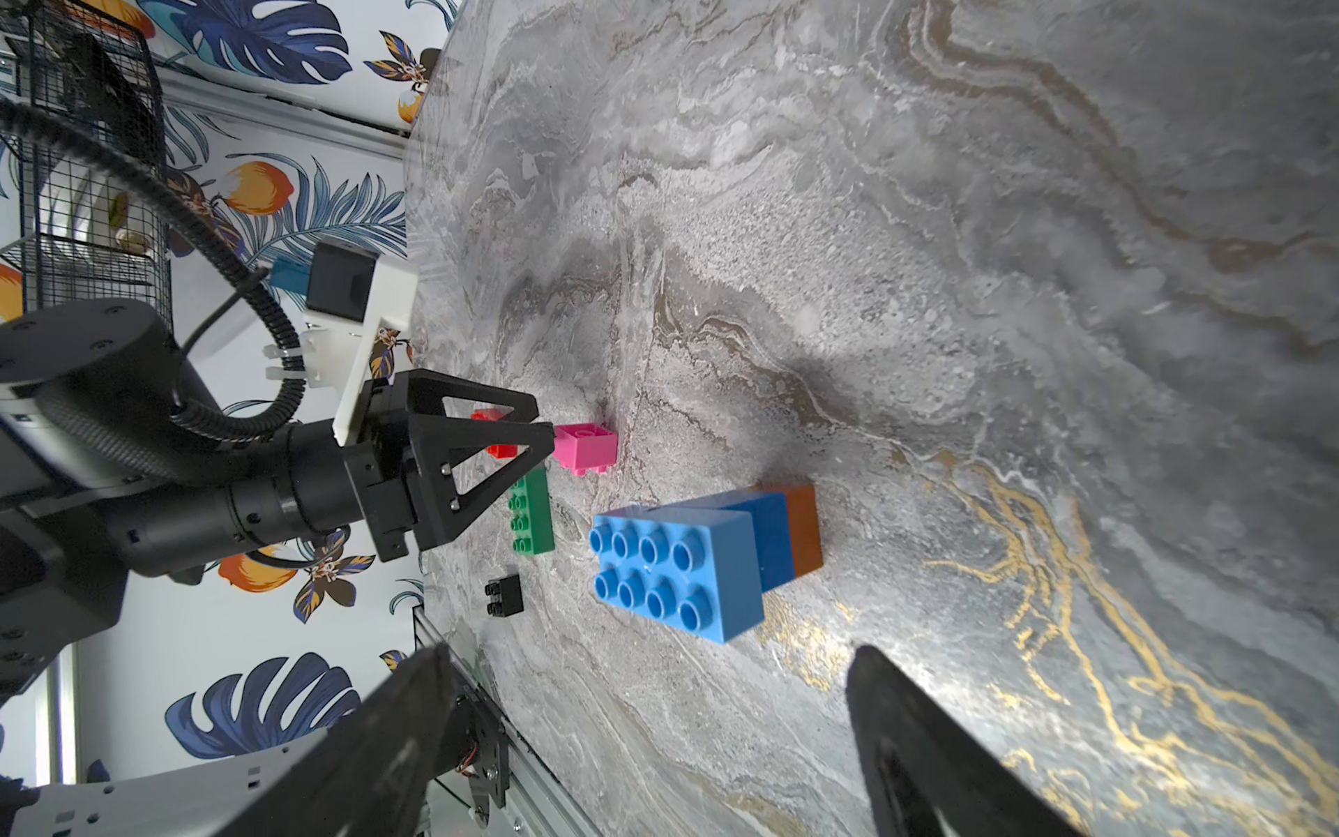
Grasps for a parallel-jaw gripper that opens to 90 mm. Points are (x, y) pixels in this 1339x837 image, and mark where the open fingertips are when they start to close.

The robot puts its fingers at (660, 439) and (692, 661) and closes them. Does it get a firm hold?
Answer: Yes

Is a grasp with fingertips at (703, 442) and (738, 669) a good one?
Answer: Yes

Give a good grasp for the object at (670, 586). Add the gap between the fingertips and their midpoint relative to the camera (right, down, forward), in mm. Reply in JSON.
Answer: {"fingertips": [[688, 444], [712, 658]], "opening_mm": 73, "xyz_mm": [19, 49, 175]}

